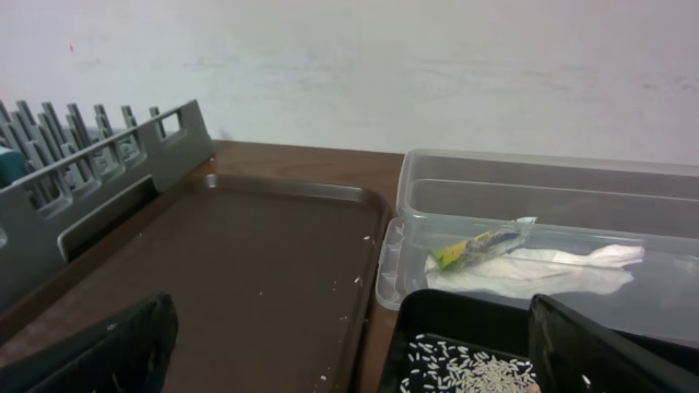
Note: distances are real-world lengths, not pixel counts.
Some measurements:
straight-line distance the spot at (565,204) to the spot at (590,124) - 24.5 cm
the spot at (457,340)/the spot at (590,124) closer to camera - The spot at (457,340)
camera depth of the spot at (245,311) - 31.5 cm
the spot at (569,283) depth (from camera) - 31.8 cm
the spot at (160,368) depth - 8.7 cm
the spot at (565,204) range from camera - 36.3 cm
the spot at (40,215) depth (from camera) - 34.5 cm
